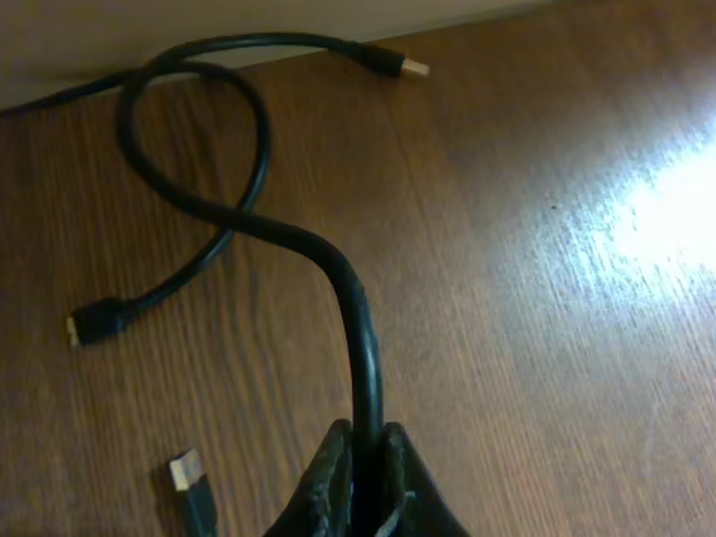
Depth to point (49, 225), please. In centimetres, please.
22.0 centimetres
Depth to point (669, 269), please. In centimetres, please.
22.8 centimetres
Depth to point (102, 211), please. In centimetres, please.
22.3 centimetres
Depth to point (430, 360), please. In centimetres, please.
21.4 centimetres
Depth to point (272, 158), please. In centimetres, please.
23.2 centimetres
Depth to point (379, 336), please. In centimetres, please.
21.5 centimetres
